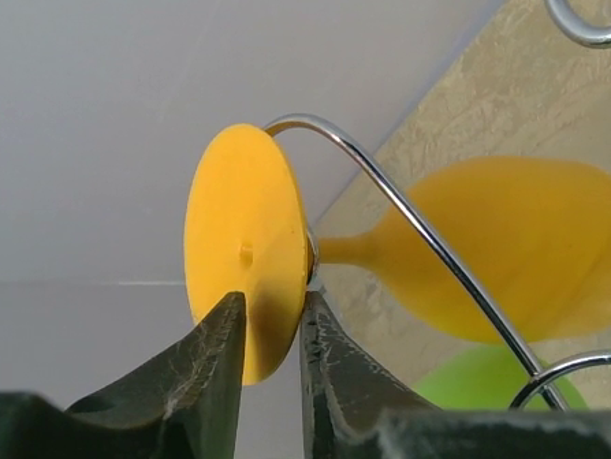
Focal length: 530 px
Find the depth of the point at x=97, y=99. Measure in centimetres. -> 38.0 cm
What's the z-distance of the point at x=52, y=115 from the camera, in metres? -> 0.373 m
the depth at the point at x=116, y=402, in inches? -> 3.0 in
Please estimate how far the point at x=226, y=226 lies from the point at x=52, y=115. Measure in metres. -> 0.270 m
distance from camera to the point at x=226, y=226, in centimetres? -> 16.7 cm
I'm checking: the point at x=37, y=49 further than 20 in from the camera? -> no
